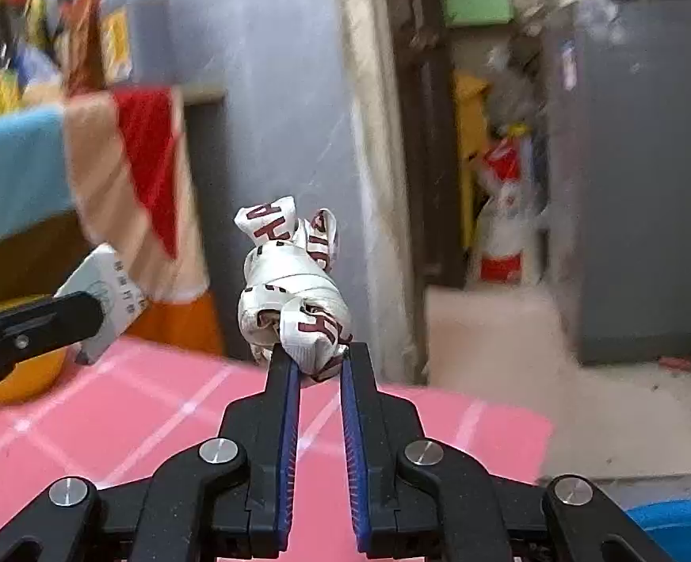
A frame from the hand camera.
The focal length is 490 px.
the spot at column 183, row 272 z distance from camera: 627 millimeters
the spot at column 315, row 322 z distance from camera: 116 millimeters
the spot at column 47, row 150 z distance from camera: 411 millimeters
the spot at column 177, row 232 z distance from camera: 616 millimeters
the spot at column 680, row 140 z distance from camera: 815 millimeters
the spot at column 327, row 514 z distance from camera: 255 millimeters
